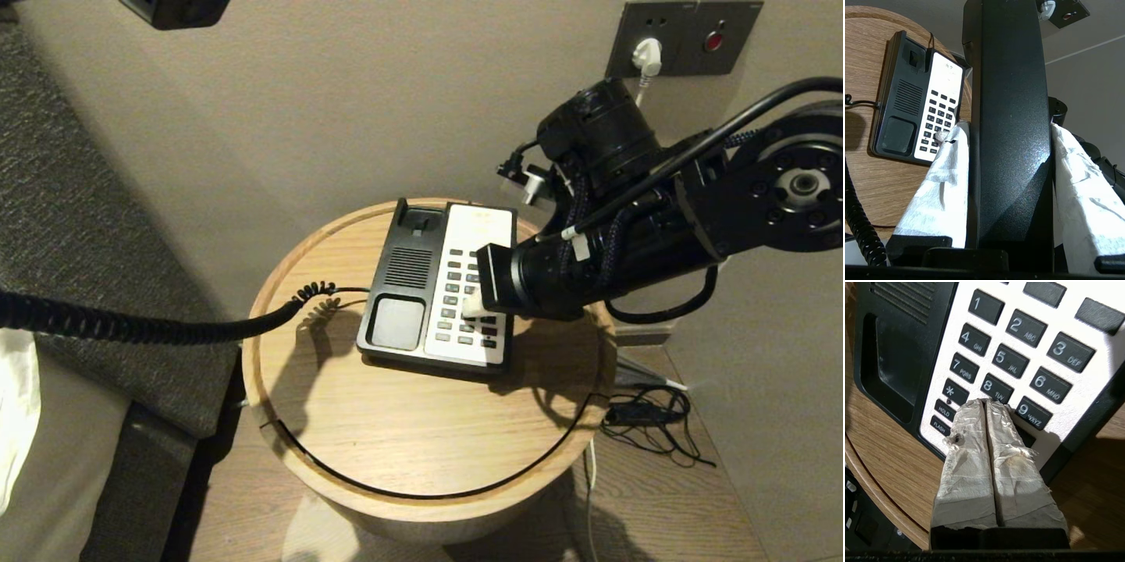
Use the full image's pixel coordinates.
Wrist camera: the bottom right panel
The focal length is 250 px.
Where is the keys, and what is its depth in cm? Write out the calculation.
Position in the image: (1007, 359)
Opposite edges: (995, 353), (1024, 369)
Size in pixels = sqrt((1024 - 995)^2 + (369 - 353)^2) = 33 px
True size: about 1.5 cm
Depth = focal length * true size / size in pixels = 250 * 1.5 / 33 = 11.4 cm
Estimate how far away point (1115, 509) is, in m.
0.13
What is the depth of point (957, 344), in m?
0.12
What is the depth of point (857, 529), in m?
0.53
